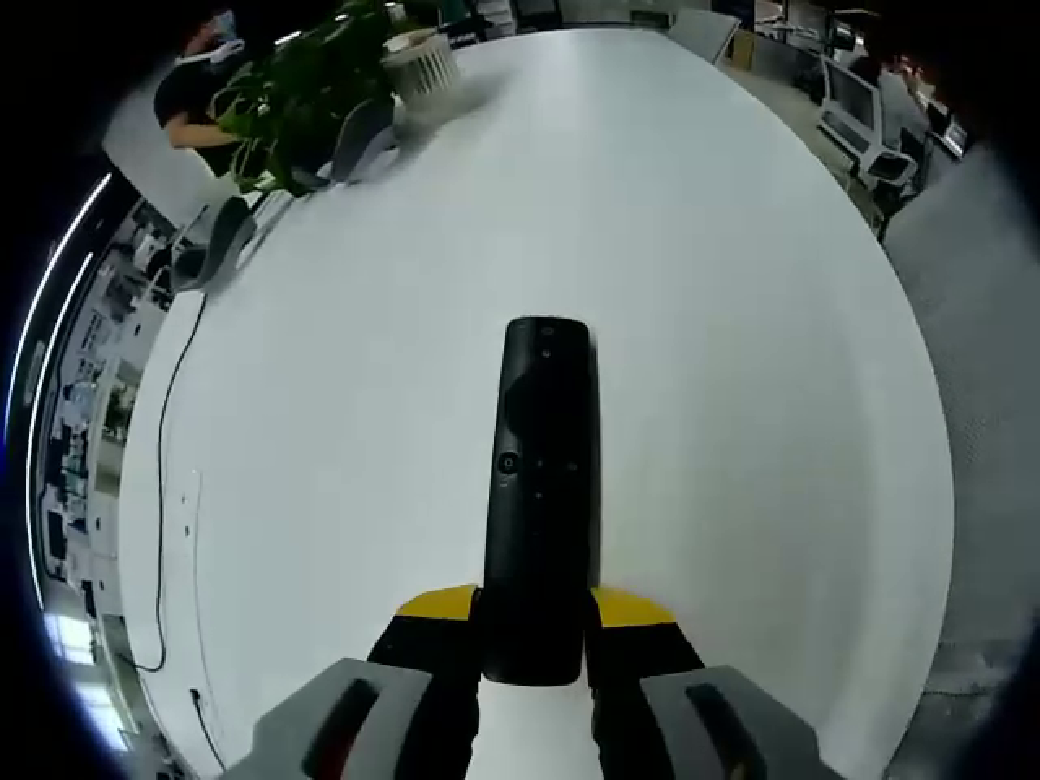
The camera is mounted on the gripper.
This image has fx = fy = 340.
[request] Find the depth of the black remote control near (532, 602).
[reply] 101 mm.
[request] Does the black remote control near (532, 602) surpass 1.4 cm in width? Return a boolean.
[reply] True
